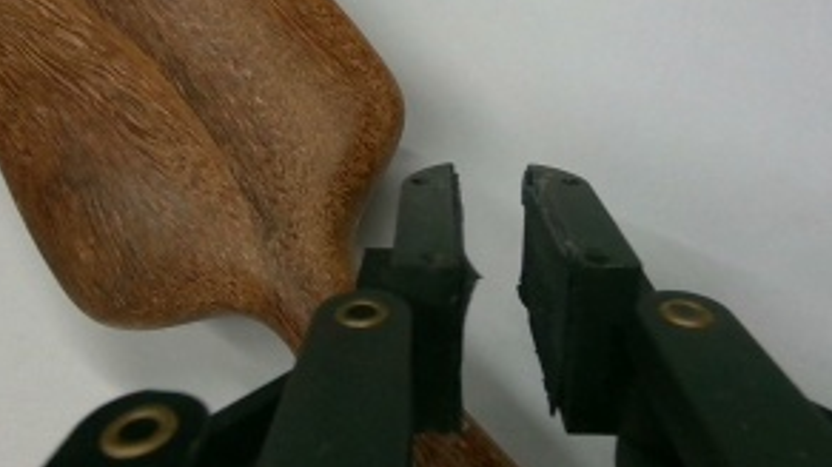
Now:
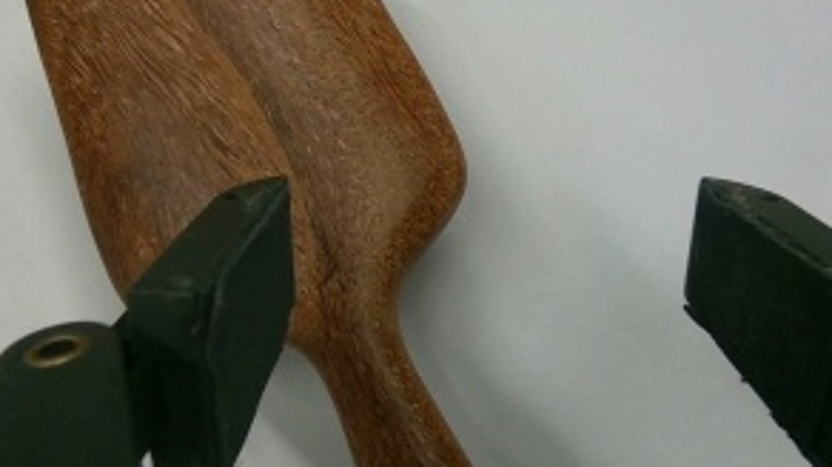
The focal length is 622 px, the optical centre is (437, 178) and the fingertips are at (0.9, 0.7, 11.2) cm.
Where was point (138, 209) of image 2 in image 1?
[71, 213]
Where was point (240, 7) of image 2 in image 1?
out of view
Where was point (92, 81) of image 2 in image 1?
[6, 97]
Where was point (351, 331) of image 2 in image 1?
[301, 288]
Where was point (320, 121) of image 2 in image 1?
[233, 82]
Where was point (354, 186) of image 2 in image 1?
[279, 140]
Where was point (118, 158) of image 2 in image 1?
[43, 167]
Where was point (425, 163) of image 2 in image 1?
[352, 100]
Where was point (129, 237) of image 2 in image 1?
[69, 243]
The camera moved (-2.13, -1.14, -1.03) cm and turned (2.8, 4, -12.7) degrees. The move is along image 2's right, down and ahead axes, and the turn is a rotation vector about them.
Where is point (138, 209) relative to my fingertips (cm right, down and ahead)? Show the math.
Match in image 1: (71, 213)
Lens distortion: small
Corrected for the turn = (71, 213) rotated by (-2.8, -4, 12.7) degrees = (8, 155)
Shift in x = 8 - 138 = -130 px
Pixels from centre = 8 - 437 = -429 px
Depth = (focal length * move right - pixels from centre * move ahead) / shift = (622 * (-2.13) - (-429) * (-1.03)) / (-130) = (-1324.86 - 441.87) / (-130) = -1766.73 / (-130) = 13.6 cm
Right of the camera = (x - centre x) * depth / focal length = (138 - 437) * 13.6 / 622 = -6.5 cm
Down from the camera = (y - centre y) * depth / focal length = (209 - 178) * 13.6 / 622 = 0.7 cm
From the fingertips = (right, down, depth) - fingertips = (-6.5, 0.7, 13.6) - (0.9, 0.7, 11.2) = (-7.4, 0.0, 2.4) cm
Would closing now pinch that exact spot? no
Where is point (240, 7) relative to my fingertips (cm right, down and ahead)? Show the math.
Match in image 1: out of view, so can't triangulate
Depth by eye ~ 15.2 cm
Right of the camera = (x - centre x) * depth / focal length = (240 - 437) * 15.2 / 622 = -4.8 cm
Down from the camera = (y - centre y) * depth / focal length = (7 - 178) * 15.2 / 622 = -4.2 cm
From the fingertips = (right, down, depth) - fingertips = (-4.8, -4.2, 15.2) - (0.9, 0.7, 11.2) = (-5.7, -4.9, 4.0) cm
Would closing now pinch that exact spot? no
